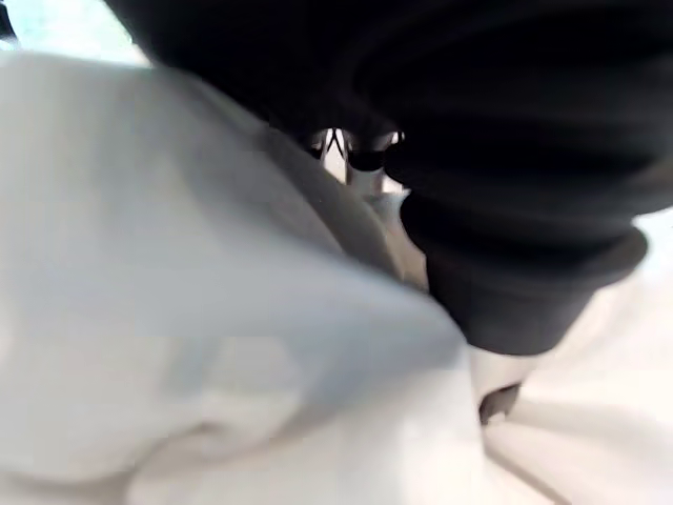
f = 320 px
### Tell me which of the surface at (139, 145) and the surface at (383, 332) is more distant from the lens.
The surface at (139, 145)

### Compute the depth of the surface at (177, 129) in camera coordinates. Report lengths in cm.
Roughly 10.1 centimeters

### What is the direct line distance between the surface at (16, 184) and the surface at (107, 89) in cm?
Roughly 4.5 centimeters

### depth from camera for the surface at (107, 89)
Report lengths in cm.
Roughly 10.9 centimeters

### What's the z-distance of the surface at (444, 109) from the camera in cm?
Roughly 8.9 centimeters

### Give me the range from the camera to the surface at (153, 32). Report lengths in cm.
Roughly 8.5 centimeters

### please estimate depth for the surface at (16, 184)
Report lengths in cm.
Roughly 10.8 centimeters

